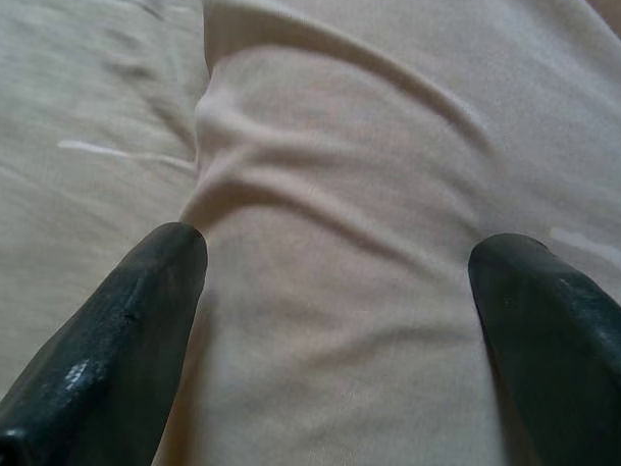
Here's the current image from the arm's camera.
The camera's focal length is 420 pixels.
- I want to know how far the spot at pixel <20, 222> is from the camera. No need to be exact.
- 15 cm.
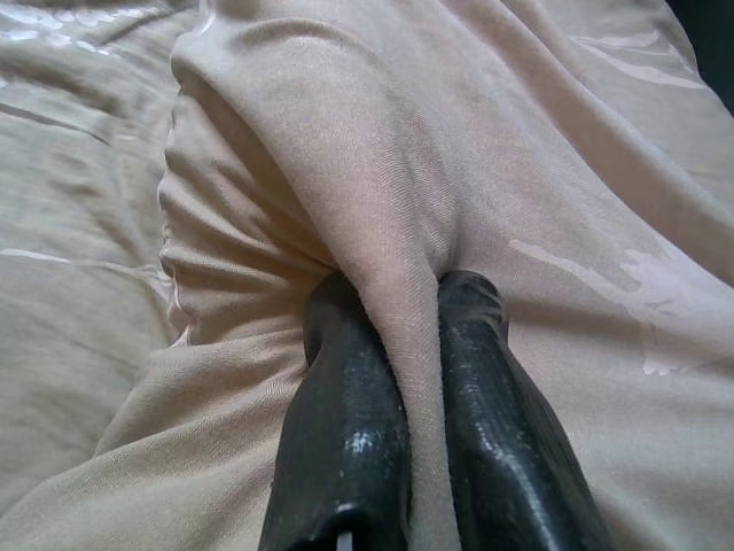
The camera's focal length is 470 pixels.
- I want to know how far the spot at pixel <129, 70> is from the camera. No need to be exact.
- 27 cm.
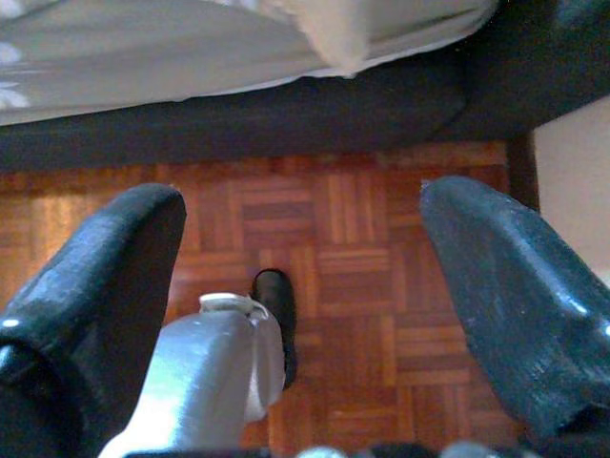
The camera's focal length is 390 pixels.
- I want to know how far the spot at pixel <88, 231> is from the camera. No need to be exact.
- 7 cm.
